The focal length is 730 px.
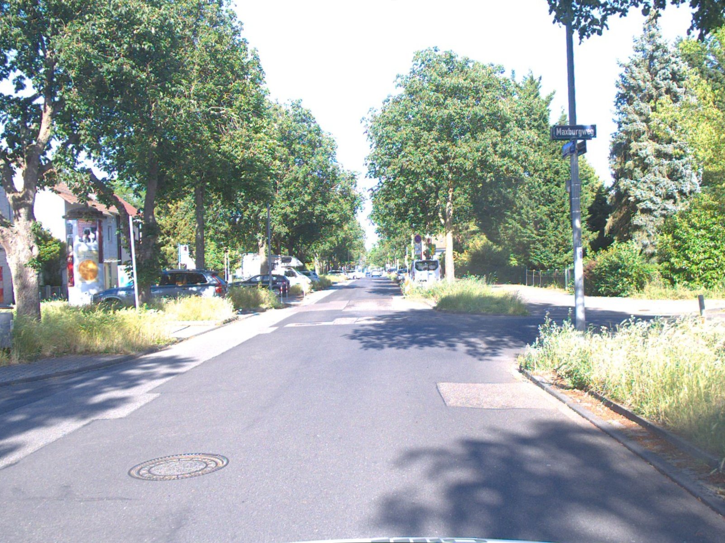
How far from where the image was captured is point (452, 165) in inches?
1319

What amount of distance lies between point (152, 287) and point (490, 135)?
16347mm

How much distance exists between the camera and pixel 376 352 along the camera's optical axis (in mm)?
13496

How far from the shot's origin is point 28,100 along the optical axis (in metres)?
18.6

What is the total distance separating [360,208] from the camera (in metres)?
51.6

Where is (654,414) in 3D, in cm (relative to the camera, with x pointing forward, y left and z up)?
(689, -279, -130)

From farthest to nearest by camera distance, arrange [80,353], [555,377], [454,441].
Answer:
[80,353] → [555,377] → [454,441]

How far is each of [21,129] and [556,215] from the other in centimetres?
3085

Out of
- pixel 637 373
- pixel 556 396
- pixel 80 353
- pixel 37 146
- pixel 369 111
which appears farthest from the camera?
pixel 369 111

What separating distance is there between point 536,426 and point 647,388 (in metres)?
1.27

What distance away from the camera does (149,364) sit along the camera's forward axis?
1338cm

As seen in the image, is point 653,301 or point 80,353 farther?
point 653,301

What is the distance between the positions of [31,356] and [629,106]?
39191 millimetres

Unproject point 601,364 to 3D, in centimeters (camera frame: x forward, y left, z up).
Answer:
(859, -285, -106)

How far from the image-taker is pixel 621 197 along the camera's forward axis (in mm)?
47289

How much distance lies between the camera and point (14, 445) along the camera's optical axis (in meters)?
7.19

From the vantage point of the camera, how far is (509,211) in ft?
146

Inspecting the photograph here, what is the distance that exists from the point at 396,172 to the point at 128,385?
23.4 metres

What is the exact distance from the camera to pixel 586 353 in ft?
30.3

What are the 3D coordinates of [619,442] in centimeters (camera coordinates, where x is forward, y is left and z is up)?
(643, -228, -145)

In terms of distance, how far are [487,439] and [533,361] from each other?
4619 millimetres

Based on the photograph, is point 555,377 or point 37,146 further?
point 37,146

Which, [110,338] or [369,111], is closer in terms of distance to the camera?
[110,338]
